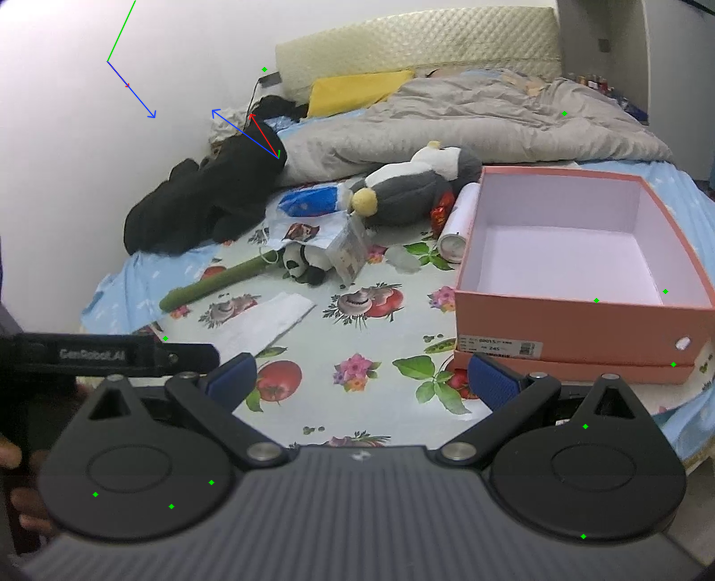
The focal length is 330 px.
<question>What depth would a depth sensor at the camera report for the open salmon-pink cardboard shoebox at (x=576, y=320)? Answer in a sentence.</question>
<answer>Relative to the camera, the open salmon-pink cardboard shoebox at (x=576, y=320) sits at a depth of 26.4 cm.</answer>
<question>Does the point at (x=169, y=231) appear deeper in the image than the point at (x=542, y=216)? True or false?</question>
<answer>True.</answer>
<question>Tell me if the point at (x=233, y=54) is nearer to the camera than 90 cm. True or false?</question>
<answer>False.</answer>
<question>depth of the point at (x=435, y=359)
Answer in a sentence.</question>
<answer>Judging by eye, the point at (x=435, y=359) is 39.2 cm from the camera.</answer>
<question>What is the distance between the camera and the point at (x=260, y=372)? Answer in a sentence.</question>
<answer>The z-distance from the camera to the point at (x=260, y=372) is 43.7 cm.</answer>
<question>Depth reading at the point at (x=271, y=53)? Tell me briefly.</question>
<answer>The point at (x=271, y=53) sits 185.5 cm from the camera.</answer>
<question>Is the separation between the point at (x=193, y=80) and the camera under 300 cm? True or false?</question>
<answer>True.</answer>
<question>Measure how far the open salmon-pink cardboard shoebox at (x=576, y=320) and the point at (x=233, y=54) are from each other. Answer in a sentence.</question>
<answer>The distance separating the open salmon-pink cardboard shoebox at (x=576, y=320) and the point at (x=233, y=54) is roughly 254.5 cm.</answer>
